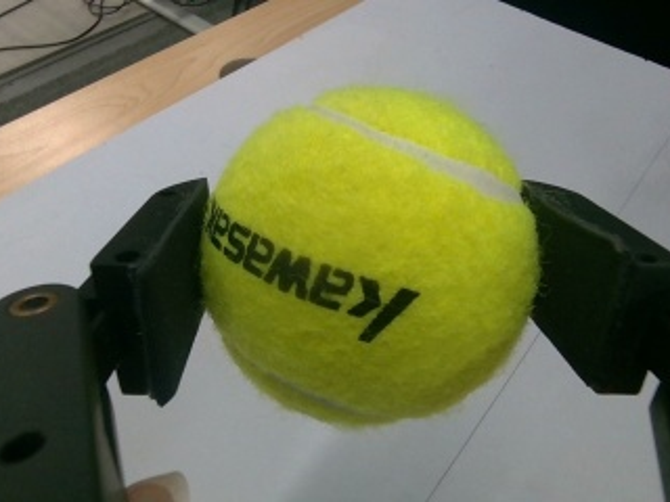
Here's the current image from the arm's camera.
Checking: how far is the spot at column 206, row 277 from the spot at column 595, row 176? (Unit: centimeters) 31.5 cm
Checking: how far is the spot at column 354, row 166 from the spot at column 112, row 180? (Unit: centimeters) 26.8 cm
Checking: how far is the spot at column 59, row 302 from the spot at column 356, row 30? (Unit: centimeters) 42.0 cm
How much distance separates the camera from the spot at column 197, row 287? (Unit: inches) 3.9 in
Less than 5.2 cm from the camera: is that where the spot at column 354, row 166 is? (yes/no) no
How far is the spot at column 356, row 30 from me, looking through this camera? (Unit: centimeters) 42.7 cm
